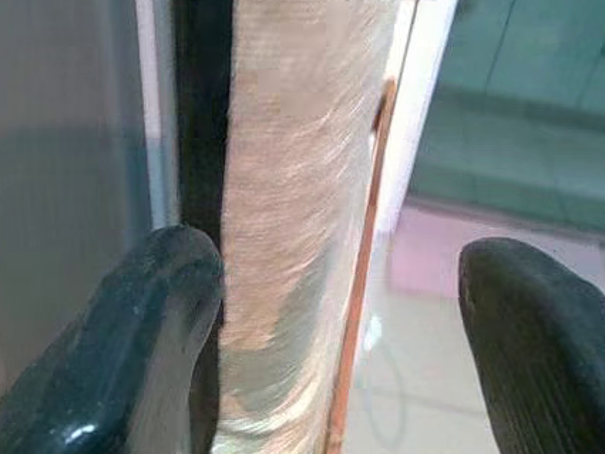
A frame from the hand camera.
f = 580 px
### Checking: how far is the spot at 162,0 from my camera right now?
4.0 inches

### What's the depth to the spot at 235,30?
4.3 inches

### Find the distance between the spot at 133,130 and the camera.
4.6 inches

